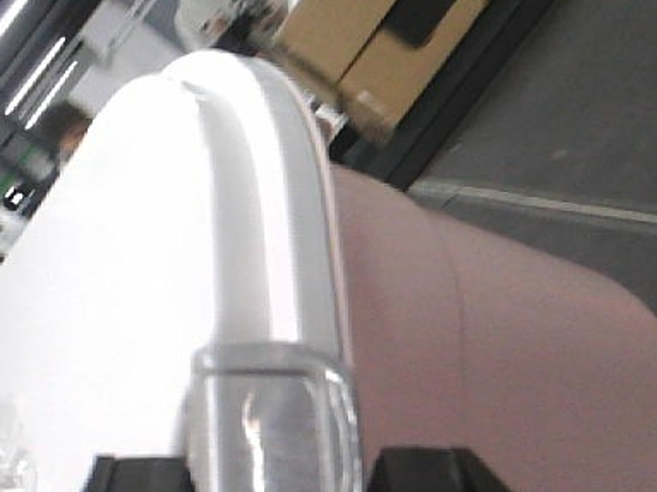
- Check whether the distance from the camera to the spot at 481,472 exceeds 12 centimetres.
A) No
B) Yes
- A
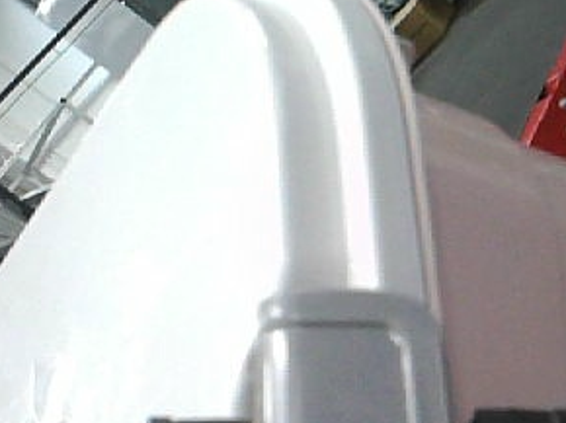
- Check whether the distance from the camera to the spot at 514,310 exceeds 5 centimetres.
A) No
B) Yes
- B
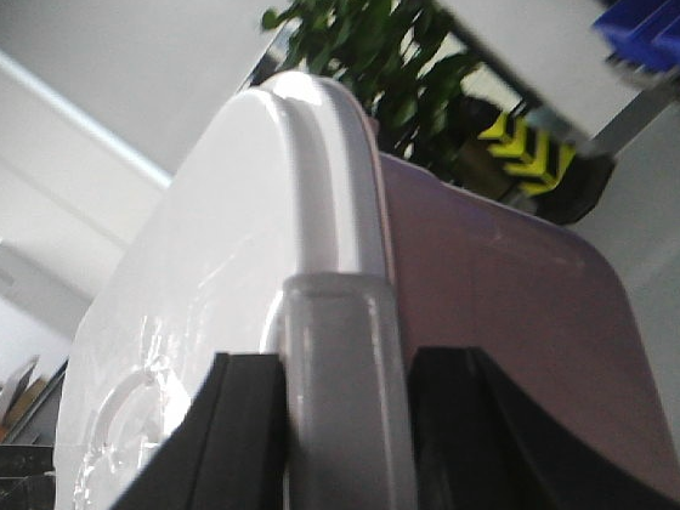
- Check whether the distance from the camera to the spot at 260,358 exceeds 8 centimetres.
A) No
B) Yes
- B
